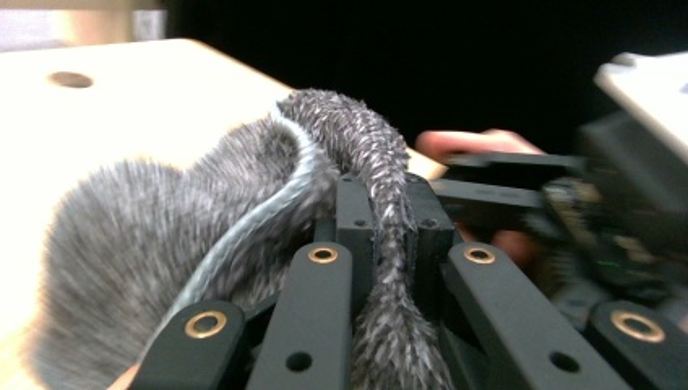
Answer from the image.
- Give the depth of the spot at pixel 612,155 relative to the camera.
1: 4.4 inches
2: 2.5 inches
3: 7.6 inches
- 1
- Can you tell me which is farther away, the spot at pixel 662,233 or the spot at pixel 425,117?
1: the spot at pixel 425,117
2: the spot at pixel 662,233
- 1
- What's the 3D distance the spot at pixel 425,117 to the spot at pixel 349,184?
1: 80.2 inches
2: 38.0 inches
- 2
